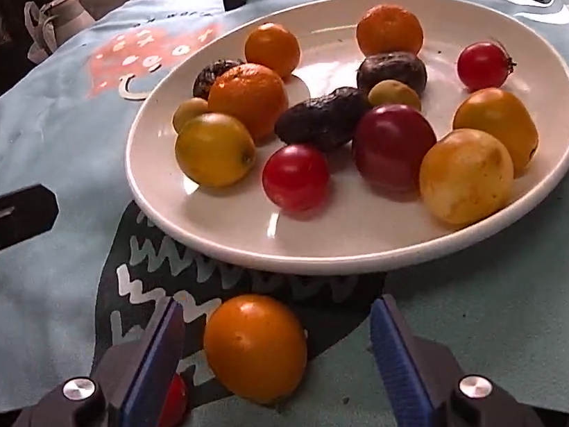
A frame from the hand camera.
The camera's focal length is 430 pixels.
Viewing this photo on a small screen that starts at the top and scrolls down, which of the orange fruit at (256, 350) or the red tomato at (294, 175) comes into view first?
The red tomato
In image coordinates where y increases downward, which object has the smaller y value: the red tomato at (294, 175) or the orange fruit at (256, 350)?
The red tomato
